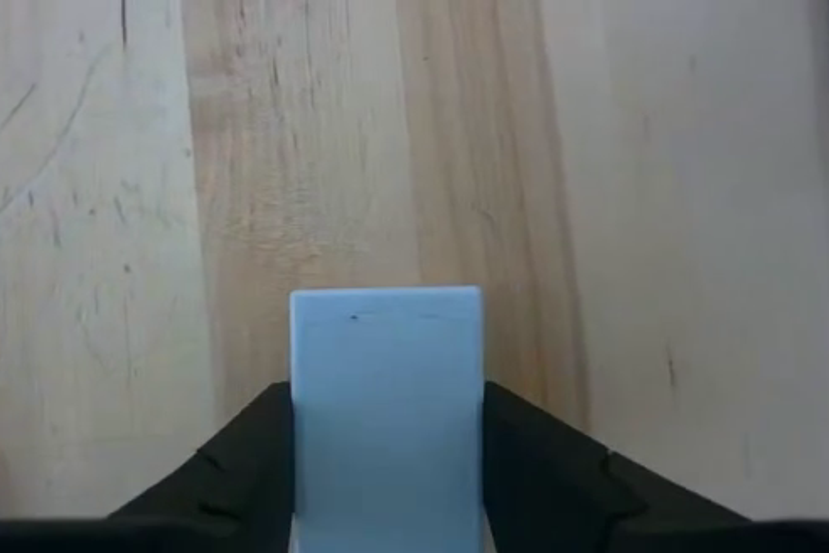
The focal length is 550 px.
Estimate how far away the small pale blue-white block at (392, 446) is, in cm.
9.2
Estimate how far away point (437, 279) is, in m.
0.11
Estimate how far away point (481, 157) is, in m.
0.11
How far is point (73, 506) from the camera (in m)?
0.10
